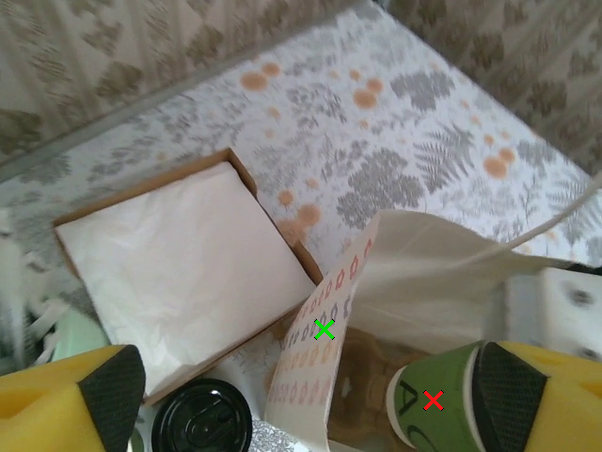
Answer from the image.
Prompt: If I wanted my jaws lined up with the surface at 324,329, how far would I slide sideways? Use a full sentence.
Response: The left/right gap between the gripper fingers and the surface at 324,329 measures 1.0cm to the right.

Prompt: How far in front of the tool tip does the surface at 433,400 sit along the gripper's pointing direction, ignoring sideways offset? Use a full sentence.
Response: Along the tool axis, the surface at 433,400 sits beyond the tool tip by 8.2cm.

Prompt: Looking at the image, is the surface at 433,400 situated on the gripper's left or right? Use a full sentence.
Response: In the photo, the surface at 433,400 is found to the right of the gripper.

